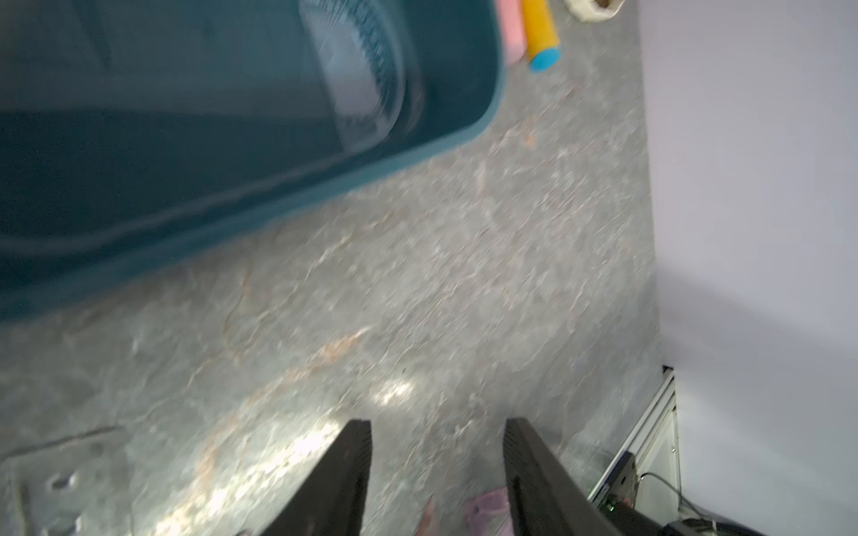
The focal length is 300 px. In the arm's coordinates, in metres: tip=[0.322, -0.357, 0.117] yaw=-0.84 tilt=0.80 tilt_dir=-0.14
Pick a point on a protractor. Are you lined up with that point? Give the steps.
Protractor: pixel (359, 69)
Where the gripper would land if it went straight down: (325, 360)
Gap right in the picture ≈ 0.016 m
Gap up in the picture ≈ 0.157 m
Picture right, in the arm's axes = (cos(yaw), sin(yaw)) = (cos(-0.84), sin(-0.84)) = (0.667, -0.745)
Picture up, in the arm's axes = (-sin(yaw), cos(yaw)) = (0.745, 0.667)
Move = gap right × picture right + gap up × picture up = 0.016 × (0.667, -0.745) + 0.157 × (0.745, 0.667) = (0.128, 0.093) m
Goal = tip + move = (0.322, -0.357) + (0.128, 0.093) = (0.450, -0.264) m
Distance to move = √(0.128² + 0.093²) = 0.158 m
Lined up (within 0.02 m)? 0.158 ≥ 0.02, so no
